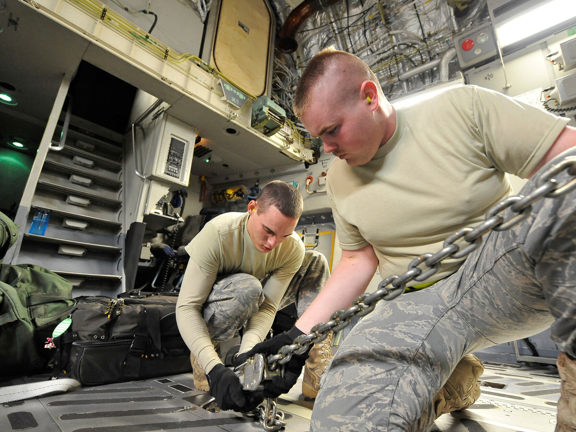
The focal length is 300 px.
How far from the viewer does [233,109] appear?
4.43 m

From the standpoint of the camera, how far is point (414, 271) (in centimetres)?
55

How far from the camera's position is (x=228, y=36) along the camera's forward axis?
5028 millimetres

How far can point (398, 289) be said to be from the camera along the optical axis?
567 mm

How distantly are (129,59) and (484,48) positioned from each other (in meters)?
4.25

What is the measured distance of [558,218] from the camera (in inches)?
18.4

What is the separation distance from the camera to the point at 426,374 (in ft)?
2.27

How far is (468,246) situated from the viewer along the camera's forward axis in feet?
1.58

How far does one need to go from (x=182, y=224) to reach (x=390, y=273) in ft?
17.1

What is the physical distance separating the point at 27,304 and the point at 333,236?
12.4 ft

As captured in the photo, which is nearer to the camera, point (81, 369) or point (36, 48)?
point (81, 369)

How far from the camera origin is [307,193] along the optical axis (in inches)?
207

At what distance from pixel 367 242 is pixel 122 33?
13.0 feet

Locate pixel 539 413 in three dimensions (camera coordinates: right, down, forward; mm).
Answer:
(1171, 922, 1325)

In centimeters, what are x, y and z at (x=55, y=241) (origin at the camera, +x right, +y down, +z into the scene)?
(-251, 28, 333)

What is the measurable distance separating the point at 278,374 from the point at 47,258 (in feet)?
11.6

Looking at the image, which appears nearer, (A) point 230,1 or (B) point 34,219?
(B) point 34,219

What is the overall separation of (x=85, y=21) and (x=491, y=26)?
4.66 meters

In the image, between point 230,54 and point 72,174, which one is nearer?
point 72,174

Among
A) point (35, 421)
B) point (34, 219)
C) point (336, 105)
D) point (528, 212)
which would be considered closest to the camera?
point (528, 212)

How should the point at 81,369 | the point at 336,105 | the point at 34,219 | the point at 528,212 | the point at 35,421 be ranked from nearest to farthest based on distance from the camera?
the point at 528,212 < the point at 336,105 < the point at 35,421 < the point at 81,369 < the point at 34,219

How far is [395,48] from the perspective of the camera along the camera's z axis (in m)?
4.59

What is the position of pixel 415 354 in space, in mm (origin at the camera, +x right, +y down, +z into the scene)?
(308, 334, 699)
